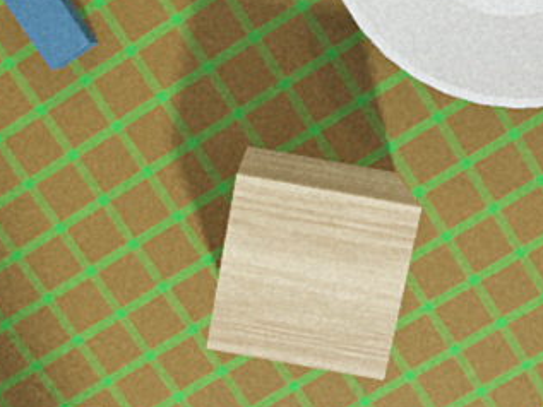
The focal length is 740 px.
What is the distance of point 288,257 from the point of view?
232 mm

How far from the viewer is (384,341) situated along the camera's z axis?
237 mm

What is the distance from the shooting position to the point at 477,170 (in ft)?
0.924

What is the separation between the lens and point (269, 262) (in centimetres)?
23.2

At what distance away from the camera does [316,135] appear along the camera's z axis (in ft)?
0.919

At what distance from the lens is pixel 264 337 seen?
0.780 ft

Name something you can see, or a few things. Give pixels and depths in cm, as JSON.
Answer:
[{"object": "block", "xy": [314, 264], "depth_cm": 23.2}]

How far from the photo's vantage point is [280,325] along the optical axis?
237mm

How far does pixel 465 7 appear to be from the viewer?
0.865 ft
